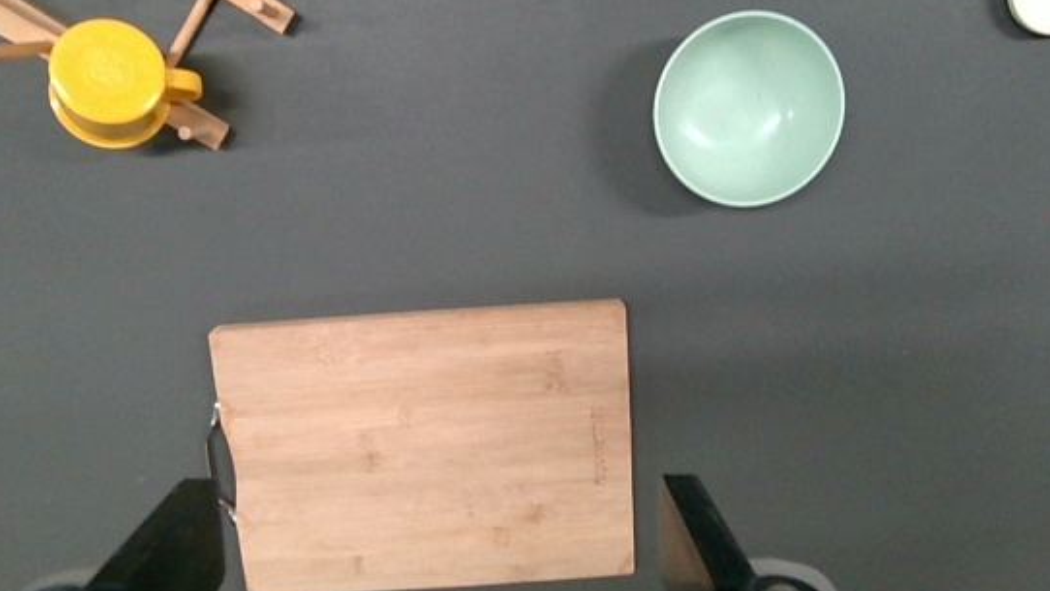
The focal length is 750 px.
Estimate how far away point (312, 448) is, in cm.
61.1
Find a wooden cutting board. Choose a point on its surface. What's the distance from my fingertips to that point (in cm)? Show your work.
Where the fingertips would meet: at (442, 524), depth ≈ 16.4 cm
Wooden cutting board: at (438, 446), depth ≈ 61.1 cm
Ahead = object depth - fingertip depth = 61.1 - 16.4 = 44.7 cm
Right of the fingertips ≈ -3.1 cm
Down from the fingertips ≈ 10.5 cm
Distance = √(ahead² + right² + down²) = √(44.7² + (-3.1)² + 10.5²) = 46.0 cm
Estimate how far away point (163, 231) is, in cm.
59.1
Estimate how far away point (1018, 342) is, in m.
0.613
